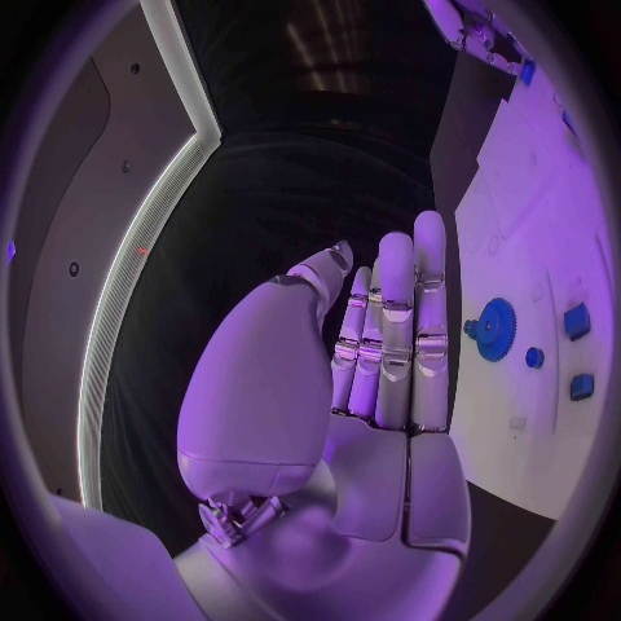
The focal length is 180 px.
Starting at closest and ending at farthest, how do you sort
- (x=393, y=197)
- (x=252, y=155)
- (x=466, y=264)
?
1. (x=466, y=264)
2. (x=393, y=197)
3. (x=252, y=155)

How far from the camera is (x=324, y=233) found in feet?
2.412

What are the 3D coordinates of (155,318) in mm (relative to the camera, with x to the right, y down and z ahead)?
(-934, 37, 796)

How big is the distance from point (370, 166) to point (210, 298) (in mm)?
971

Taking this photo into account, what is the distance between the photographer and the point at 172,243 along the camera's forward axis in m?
0.893

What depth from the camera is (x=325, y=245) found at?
71.8 centimetres

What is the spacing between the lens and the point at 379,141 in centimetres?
78.4

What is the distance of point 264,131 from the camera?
3.173 ft

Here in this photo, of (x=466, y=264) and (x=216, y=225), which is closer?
(x=466, y=264)

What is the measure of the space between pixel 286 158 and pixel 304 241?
19.38 inches

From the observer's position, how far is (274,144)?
0.911 meters

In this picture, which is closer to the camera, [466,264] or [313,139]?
[466,264]

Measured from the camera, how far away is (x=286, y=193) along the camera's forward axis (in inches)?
31.92

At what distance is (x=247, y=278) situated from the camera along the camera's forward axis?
754 mm

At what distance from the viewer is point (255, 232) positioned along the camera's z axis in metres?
0.795

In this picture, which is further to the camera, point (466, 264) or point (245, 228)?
point (245, 228)

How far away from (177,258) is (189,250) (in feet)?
0.328

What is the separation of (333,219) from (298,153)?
454 mm

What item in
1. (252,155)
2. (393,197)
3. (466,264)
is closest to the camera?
(466,264)

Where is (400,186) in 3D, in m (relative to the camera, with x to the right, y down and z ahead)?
(0.431, -0.490, 0.717)

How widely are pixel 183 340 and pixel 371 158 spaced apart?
4.096 feet

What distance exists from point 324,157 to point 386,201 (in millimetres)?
400

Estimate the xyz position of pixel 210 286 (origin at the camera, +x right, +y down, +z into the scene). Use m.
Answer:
(-0.508, -0.098, 0.780)
